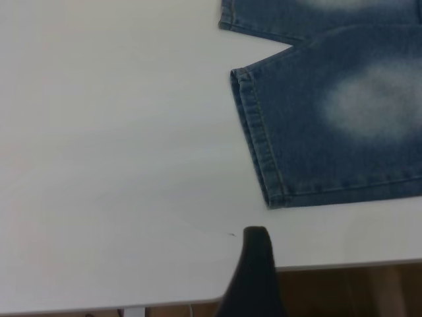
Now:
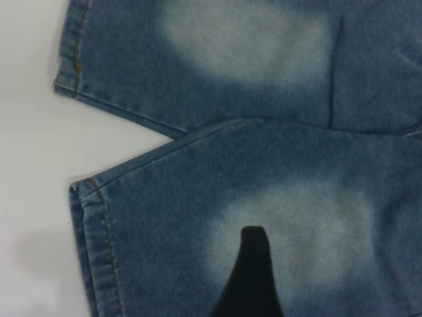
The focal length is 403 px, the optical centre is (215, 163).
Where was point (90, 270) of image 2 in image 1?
[245, 116]
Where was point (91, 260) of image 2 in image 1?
[245, 111]
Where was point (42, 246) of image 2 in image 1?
[220, 105]
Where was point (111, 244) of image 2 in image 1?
[258, 102]
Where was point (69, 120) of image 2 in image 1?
[229, 43]
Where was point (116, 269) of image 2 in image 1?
[262, 116]
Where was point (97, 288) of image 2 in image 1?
[251, 126]
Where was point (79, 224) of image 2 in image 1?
[237, 94]
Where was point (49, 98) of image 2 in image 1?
[218, 34]
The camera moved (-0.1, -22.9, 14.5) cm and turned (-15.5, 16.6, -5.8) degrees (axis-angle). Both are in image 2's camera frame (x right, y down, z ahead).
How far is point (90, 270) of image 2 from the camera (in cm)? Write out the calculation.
In image 1: (245, 116)
Lens distortion: small
With the camera's turn undone = (245, 116) rotated by (15.5, -16.6, 5.8) degrees = (135, -6)
Parallax in y = -6 - 270 = -276 px
Pixels from centre = -6 - 163 = -169 px
Depth = (focal length · move down - pixels from centre · move ahead) / parallax = (403 · (-22.9) - (-169) · 14.5) / (-276) = (-9228.7 - (-2450.5)) / (-276) = -6778.2 / (-276) = 24.6 cm
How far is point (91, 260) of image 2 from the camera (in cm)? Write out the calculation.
In image 1: (245, 111)
Lens distortion: small
With the camera's turn undone = (245, 111) rotated by (15.5, -16.6, 5.8) degrees = (136, -12)
Parallax in y = -12 - 260 = -272 px
Pixels from centre = -12 - 163 = -175 px
Depth = (focal length · move down - pixels from centre · move ahead) / parallax = (403 · (-22.9) - (-175) · 14.5) / (-272) = (-9228.7 - (-2537.5)) / (-272) = -6691.2 / (-272) = 24.6 cm
